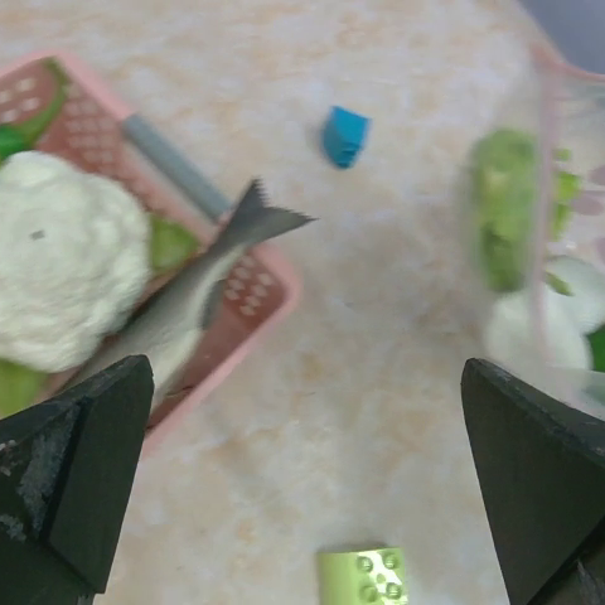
Depth-wise, the blue block or the grey fish: which comes first?
the grey fish
Depth-wise, the white cauliflower or the pink basket: which comes first?
the white cauliflower
Tell me how wide the blue block is.
approx. 1.4 inches
Give the 3D distance separating the white cauliflower seen at column 39, row 259 and the pink basket seen at column 264, row 296.
approx. 4.9 inches
